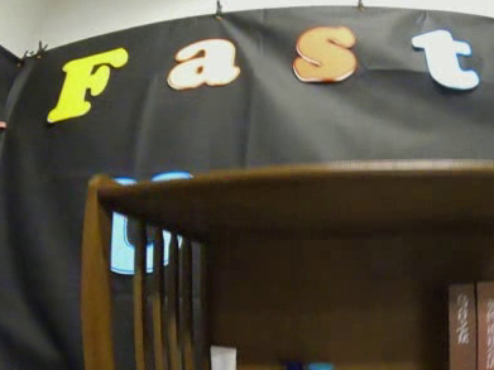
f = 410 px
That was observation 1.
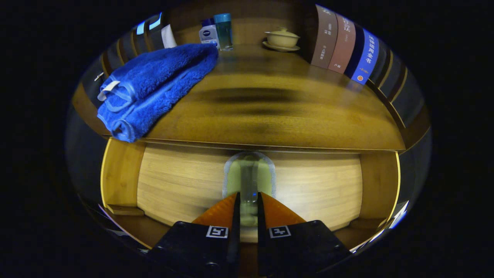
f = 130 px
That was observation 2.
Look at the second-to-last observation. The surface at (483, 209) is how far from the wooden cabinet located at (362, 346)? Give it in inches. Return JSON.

{"answer_in": 13}

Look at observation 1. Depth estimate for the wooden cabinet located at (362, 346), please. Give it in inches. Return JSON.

{"answer_in": 24}

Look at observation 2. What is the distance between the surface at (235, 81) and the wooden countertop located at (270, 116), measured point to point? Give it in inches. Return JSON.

{"answer_in": 3}

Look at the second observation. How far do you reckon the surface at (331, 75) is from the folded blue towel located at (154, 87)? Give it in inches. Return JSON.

{"answer_in": 10}

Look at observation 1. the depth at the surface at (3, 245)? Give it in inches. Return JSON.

{"answer_in": 47}

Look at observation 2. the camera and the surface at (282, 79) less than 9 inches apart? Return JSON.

{"answer": true}

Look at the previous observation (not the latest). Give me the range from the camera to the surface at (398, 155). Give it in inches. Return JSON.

{"answer_in": 44}

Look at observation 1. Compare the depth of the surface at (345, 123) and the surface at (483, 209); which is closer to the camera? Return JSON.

{"answer": "surface at (483, 209)"}

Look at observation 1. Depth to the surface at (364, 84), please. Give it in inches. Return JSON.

{"answer_in": 49}

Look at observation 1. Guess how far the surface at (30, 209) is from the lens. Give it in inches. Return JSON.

{"answer_in": 49}

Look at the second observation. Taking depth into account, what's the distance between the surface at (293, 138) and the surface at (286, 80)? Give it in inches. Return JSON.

{"answer_in": 4}

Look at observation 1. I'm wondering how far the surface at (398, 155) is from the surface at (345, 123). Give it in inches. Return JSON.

{"answer_in": 8}

